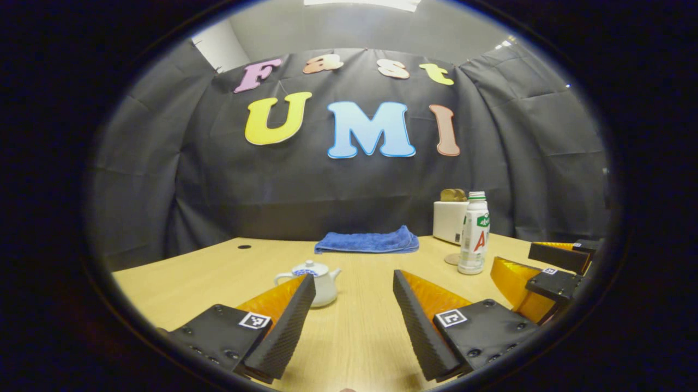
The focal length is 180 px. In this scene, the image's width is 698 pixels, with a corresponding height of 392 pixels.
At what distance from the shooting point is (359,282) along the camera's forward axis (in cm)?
35.1

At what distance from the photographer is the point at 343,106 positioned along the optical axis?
0.72 meters

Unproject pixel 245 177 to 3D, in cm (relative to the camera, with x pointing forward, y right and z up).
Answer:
(72.5, -50.6, 13.3)

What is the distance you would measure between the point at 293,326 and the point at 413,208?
0.72m

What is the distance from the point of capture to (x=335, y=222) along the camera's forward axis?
0.73 m

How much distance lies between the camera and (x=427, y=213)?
72.1 centimetres

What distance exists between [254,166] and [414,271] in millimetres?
800

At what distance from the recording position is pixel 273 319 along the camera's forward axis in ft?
0.23

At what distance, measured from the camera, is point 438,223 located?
66.4 cm

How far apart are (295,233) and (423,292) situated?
70.8cm

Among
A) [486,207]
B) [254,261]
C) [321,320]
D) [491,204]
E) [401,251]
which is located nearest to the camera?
[321,320]

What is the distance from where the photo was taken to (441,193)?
67.1 centimetres

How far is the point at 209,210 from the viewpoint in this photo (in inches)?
28.70

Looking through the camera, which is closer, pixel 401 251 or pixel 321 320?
pixel 321 320

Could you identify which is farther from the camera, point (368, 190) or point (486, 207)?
point (368, 190)

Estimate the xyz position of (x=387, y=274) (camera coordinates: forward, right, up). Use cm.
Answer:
(38.4, 9.3, -20.4)

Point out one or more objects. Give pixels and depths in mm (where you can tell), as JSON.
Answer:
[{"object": "wooden table", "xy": [191, 277]}, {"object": "small white teapot", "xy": [319, 284], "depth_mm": 247}, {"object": "round coaster", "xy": [452, 259], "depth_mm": 418}, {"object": "folded blue towel", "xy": [368, 242], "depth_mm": 605}, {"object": "bottle", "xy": [473, 233], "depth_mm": 298}]

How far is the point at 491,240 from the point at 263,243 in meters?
0.97
